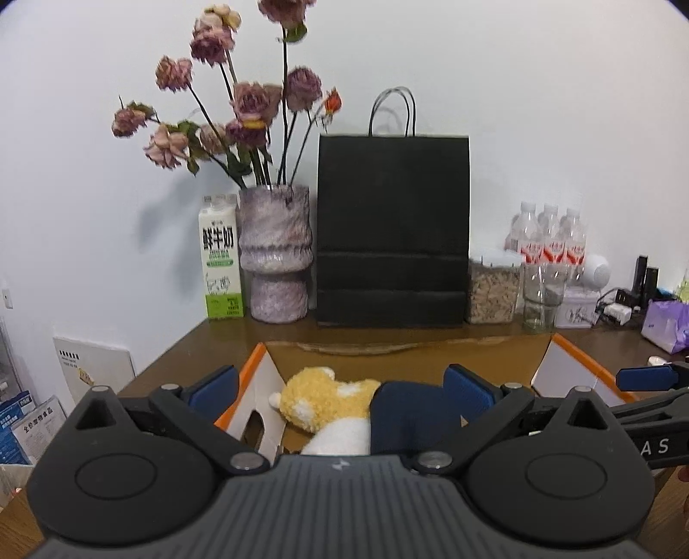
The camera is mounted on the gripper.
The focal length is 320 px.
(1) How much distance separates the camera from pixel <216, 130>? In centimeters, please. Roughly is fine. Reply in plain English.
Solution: Pixel <216, 130> is at a depth of 49 cm.
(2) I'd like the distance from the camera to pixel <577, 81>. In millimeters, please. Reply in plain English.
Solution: The distance from the camera to pixel <577, 81> is 482 mm.
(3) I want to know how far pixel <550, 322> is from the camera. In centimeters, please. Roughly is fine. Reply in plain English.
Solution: From where the picture was taken, pixel <550, 322> is about 50 cm away.
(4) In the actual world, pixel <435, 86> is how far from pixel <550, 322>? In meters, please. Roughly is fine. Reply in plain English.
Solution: From pixel <435, 86> to pixel <550, 322> it is 0.51 m.
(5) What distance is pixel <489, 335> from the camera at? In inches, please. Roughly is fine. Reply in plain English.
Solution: The z-distance from the camera to pixel <489, 335> is 20 in.
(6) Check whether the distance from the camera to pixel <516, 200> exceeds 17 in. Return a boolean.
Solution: true
